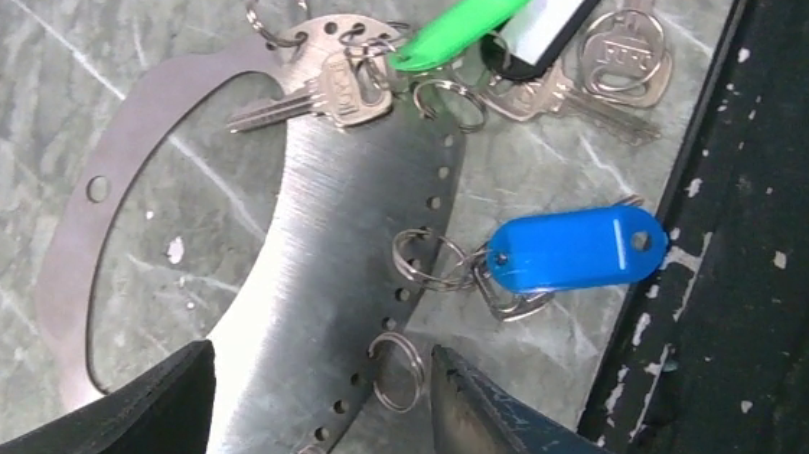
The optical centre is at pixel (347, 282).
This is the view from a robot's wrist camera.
Query: Give the coordinates of the silver key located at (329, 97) relative to where the fingertips meet when the gripper is closed, in cm, camera axes x right, y down, z forward.
Result: (0.0, -7.5, 4.6)
Query: the fingertips are the origin. camera axes are x right, y down, z forward. where is the blue plastic key tag, in cm?
Result: (7.5, -2.7, 2.5)
